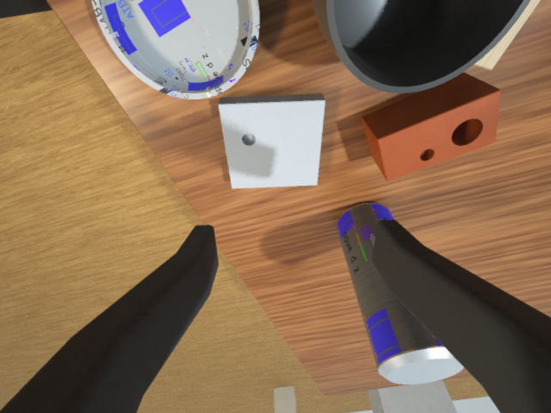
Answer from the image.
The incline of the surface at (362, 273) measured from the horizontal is 90°.
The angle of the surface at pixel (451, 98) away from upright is 0°.
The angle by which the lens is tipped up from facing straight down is 41°.
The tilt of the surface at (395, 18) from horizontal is 0°.
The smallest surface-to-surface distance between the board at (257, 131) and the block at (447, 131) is 3 centimeters.
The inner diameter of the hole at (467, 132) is 2 centimeters.
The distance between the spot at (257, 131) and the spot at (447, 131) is 12 centimeters.
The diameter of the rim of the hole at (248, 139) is 1 centimeter.
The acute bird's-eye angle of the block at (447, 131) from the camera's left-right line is 25°.
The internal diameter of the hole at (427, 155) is 1 centimeter.
